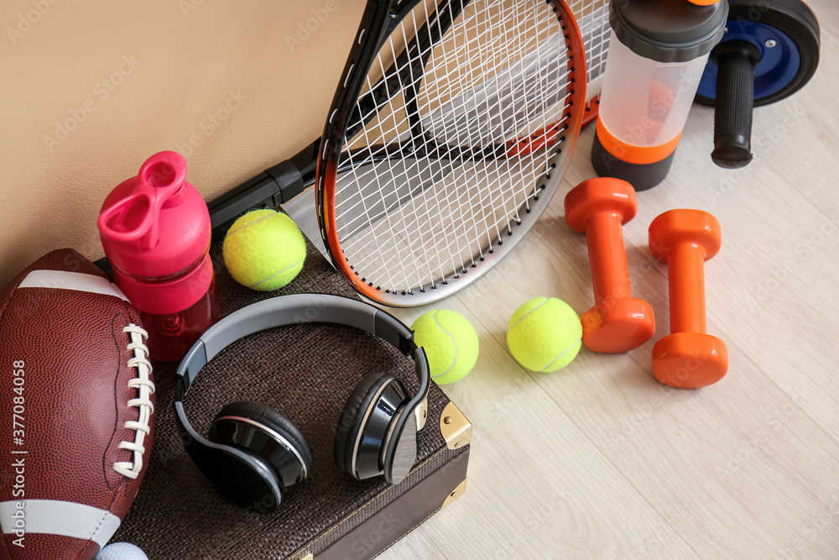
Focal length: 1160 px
For the black headphones @ (273, 440), the width is 174 millimetres.
The depth of the orange dumbbell @ (686, 299) is 1012 millimetres.
Side to side, the width of the headphone headband @ (278, 319) is about 166 millimetres.
The width across the pink water bottle @ (162, 253) works out to 69 millimetres.
The maximum extent of the orange dumbbell @ (686, 299) is roughly 155 millimetres.
